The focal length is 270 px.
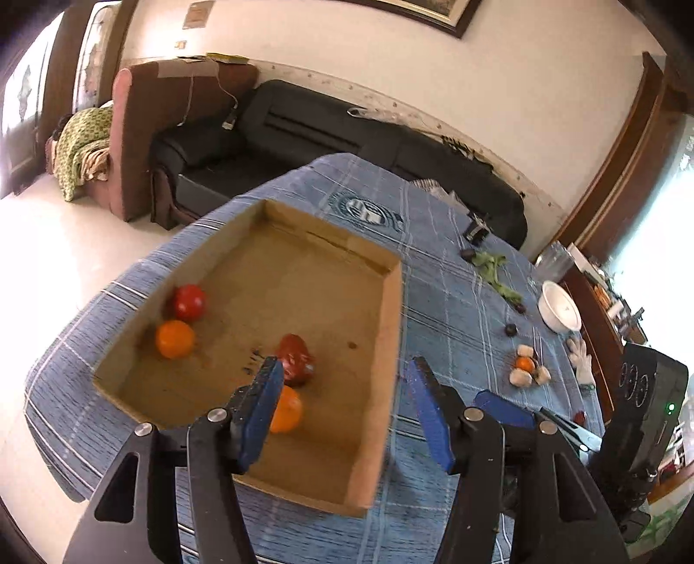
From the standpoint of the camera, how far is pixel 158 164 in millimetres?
1028

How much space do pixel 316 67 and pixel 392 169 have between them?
2.968 feet

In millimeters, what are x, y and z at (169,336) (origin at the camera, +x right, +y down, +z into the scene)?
(-136, 34, 172)

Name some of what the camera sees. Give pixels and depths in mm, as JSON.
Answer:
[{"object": "dark red date", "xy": [296, 353], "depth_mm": 208}, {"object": "shallow cardboard box", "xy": [393, 329], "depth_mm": 265}, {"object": "red tomato", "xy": [190, 301], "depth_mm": 202}, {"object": "white bowl", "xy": [559, 306], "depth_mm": 532}, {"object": "orange fruit", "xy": [175, 339], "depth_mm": 175}]

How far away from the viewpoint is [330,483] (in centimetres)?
16.5

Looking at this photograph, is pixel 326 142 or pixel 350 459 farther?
pixel 326 142

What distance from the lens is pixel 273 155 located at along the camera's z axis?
1.347 meters

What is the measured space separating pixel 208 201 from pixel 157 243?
0.440 metres

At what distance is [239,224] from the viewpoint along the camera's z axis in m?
0.292

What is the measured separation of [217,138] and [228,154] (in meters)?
0.119

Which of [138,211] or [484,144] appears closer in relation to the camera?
[138,211]

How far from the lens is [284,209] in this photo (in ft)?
1.126

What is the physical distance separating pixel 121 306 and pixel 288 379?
0.172 meters

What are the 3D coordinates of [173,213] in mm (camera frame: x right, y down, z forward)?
(-925, -423, 1172)

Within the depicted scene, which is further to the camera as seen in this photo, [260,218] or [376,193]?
[376,193]

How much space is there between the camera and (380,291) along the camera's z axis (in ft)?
1.131

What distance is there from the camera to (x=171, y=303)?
0.655 feet

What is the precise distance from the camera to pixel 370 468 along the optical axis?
0.522 ft
